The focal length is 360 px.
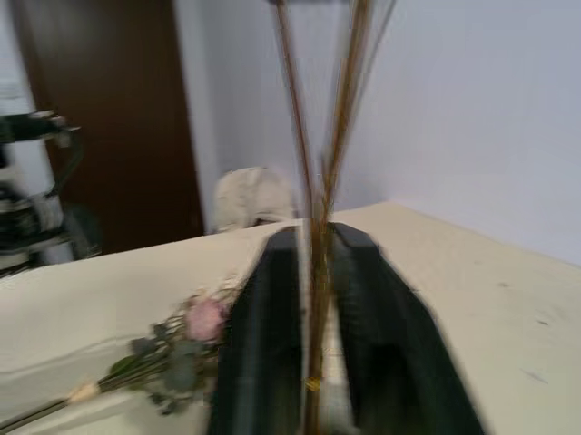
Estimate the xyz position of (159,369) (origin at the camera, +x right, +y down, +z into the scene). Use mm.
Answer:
(-108, 131, 305)

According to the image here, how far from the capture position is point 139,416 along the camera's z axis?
0.306m

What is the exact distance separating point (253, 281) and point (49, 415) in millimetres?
352

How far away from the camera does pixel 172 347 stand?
12.25 inches

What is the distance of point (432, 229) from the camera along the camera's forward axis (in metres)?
0.728

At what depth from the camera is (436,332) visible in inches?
2.53

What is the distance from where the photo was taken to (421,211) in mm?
790

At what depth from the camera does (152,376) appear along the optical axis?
1.003 ft

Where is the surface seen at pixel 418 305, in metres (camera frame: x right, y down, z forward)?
(0.025, 0.017, 0.067)

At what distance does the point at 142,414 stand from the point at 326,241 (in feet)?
0.993

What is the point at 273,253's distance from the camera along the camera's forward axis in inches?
3.09

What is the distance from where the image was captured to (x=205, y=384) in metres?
0.297

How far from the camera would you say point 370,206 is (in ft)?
2.928

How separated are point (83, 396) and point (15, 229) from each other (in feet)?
0.590

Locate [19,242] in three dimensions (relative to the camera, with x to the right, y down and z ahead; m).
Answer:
(-0.185, 0.018, 0.247)

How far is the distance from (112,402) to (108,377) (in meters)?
0.037

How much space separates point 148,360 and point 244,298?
287 millimetres
